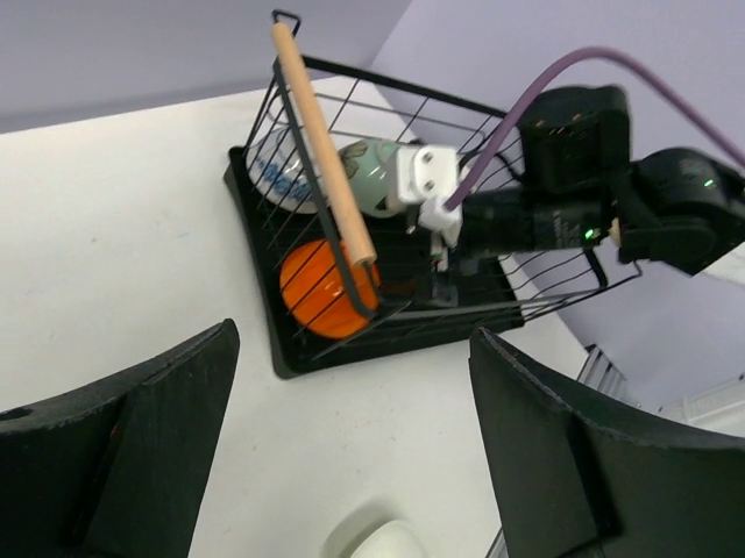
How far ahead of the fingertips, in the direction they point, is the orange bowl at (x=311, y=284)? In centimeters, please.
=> 21.4
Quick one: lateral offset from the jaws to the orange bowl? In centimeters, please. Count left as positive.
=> 5.8
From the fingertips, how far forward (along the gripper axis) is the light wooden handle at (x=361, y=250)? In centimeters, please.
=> 14.8
